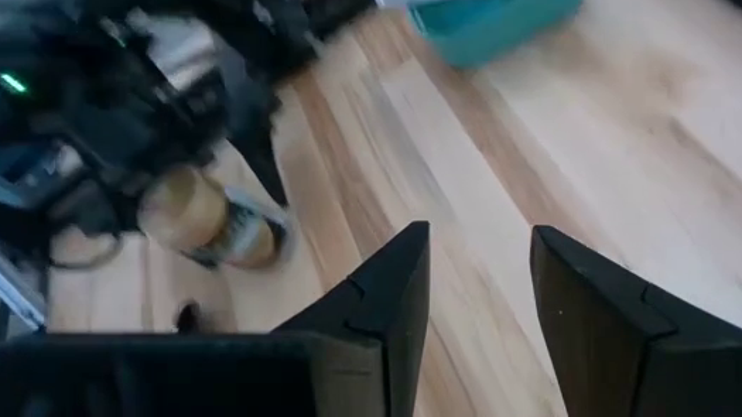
Operator: In which lateral direction, left or right, does the round tan-lidded jar seen at (183, 211) sit relative to the gripper?
Robot: left
Operator: What depth does the camera see the teal bin seen at (472, 28) at, in millimetres?
Robot: around 385 millimetres
Operator: From the fingertips, how far forward (along the gripper axis) is the round tan-lidded jar seen at (183, 211), in millimetres?
Robot: around 226 millimetres
